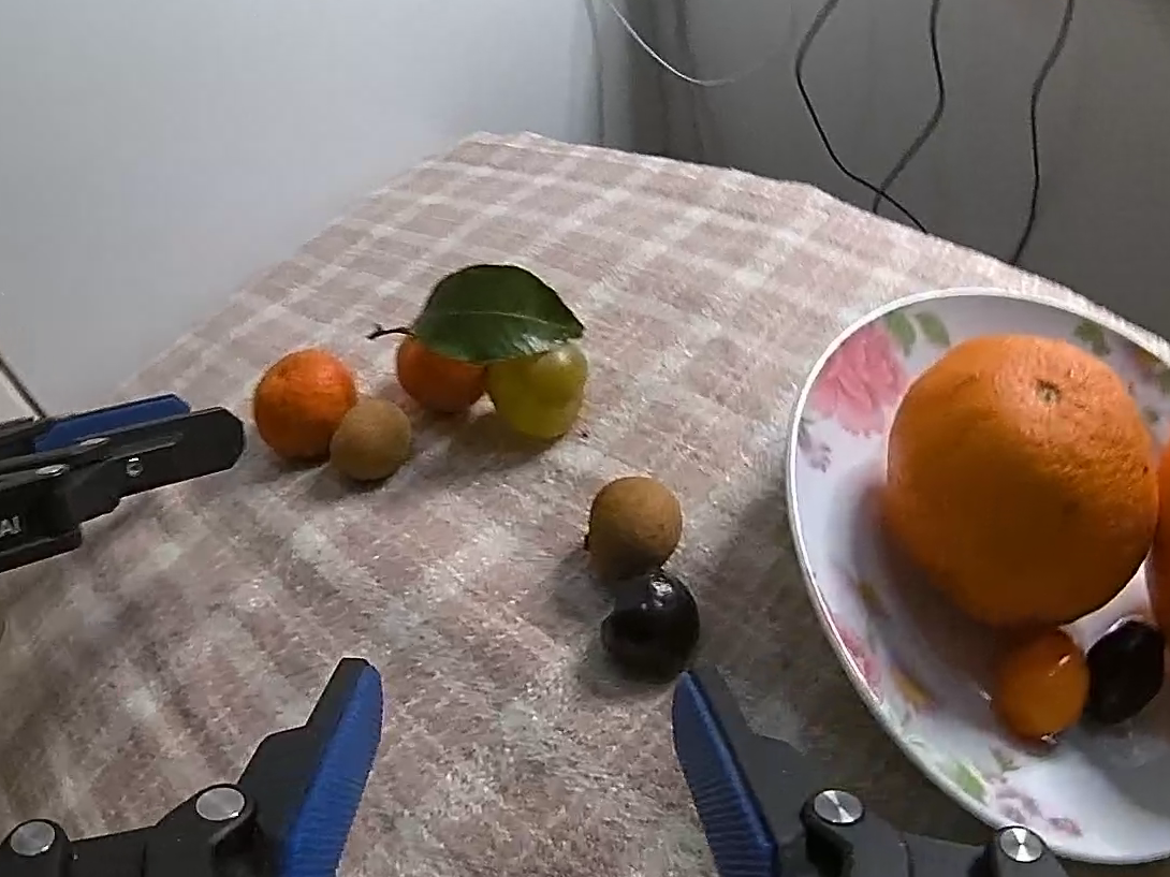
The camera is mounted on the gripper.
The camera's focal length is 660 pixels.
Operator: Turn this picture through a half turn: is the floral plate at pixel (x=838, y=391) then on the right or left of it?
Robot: left
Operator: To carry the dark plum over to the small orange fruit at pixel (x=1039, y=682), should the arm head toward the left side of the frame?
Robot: no
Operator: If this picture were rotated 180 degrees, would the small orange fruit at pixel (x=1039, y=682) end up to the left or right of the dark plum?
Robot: left
